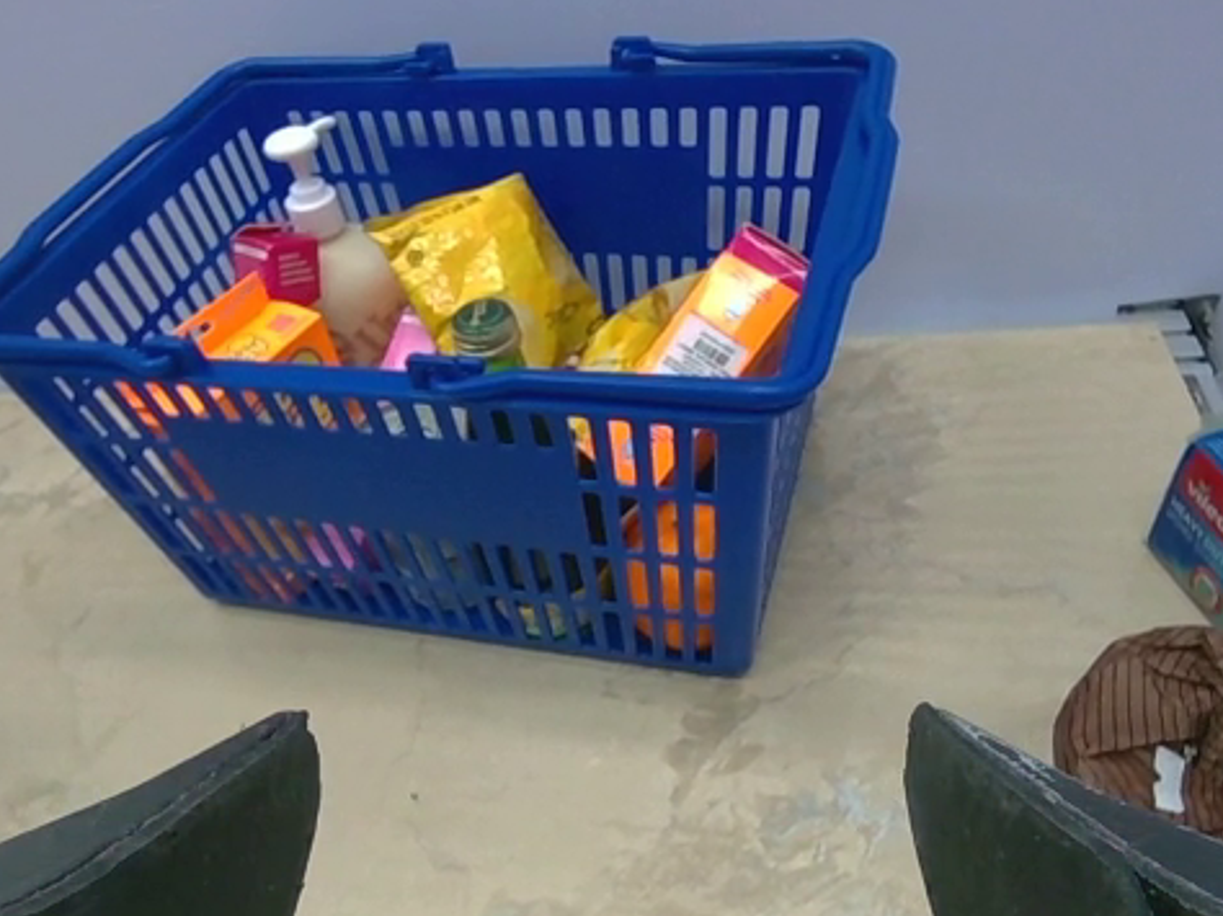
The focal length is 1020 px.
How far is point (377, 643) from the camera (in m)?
0.564
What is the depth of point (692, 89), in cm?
53.4
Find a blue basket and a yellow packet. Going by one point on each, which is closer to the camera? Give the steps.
Blue basket: pixel (427, 501), depth: about 45.5 cm
Yellow packet: pixel (468, 246), depth: about 54.2 cm
Comparison: 45.5 < 54.2
Answer: blue basket
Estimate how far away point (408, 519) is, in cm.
47.1
